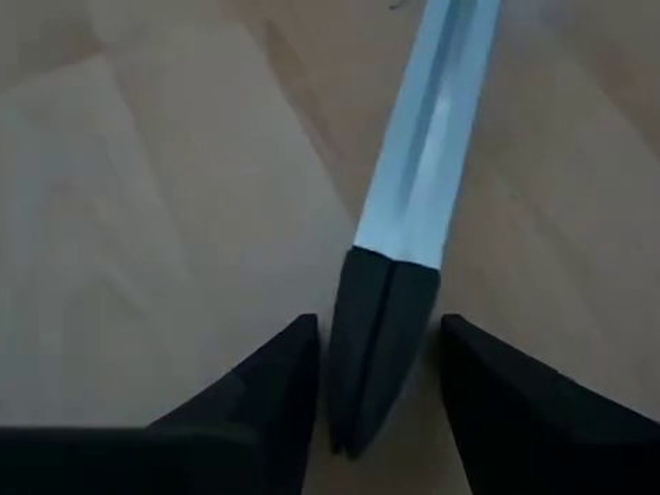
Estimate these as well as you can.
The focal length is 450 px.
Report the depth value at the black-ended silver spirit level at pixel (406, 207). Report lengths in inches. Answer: 3.5 inches.
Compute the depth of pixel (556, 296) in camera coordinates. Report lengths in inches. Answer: 4.4 inches.
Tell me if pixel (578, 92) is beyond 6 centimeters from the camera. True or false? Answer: True.
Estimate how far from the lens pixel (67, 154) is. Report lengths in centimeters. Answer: 12.3 centimeters.
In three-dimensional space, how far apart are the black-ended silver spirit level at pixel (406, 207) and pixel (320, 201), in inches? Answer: 1.3 inches.
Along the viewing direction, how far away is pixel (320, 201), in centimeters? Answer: 11.8 centimeters.
